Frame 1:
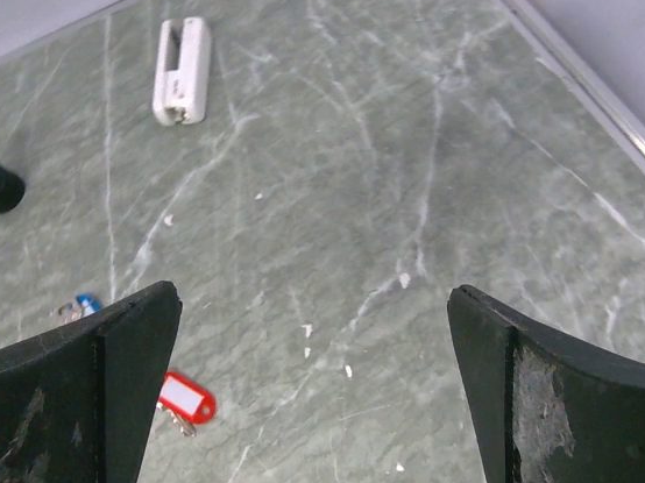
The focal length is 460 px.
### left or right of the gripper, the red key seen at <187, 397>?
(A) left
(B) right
A

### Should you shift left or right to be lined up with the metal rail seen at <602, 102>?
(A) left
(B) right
B

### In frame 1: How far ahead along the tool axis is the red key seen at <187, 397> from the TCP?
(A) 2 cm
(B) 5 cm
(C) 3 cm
C

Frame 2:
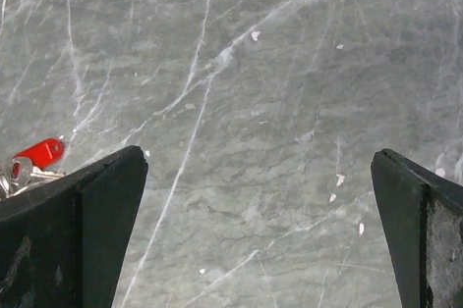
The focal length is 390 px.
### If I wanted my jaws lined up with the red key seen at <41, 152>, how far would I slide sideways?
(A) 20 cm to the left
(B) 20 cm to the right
A

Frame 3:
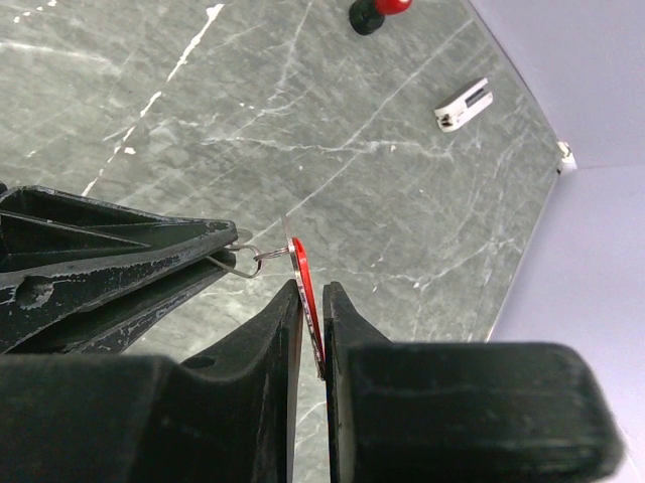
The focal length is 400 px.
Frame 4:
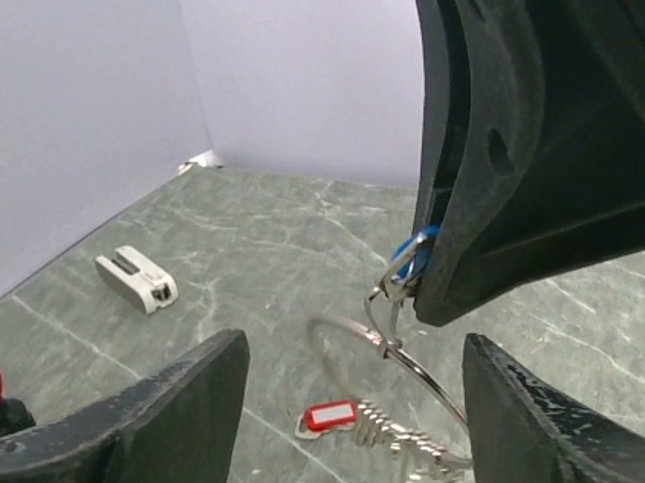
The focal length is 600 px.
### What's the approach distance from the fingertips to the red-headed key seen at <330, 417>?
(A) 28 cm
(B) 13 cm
B

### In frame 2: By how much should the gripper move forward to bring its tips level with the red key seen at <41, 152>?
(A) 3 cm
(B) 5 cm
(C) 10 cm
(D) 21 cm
C

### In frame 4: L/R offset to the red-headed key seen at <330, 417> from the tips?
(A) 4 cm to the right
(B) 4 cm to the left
B

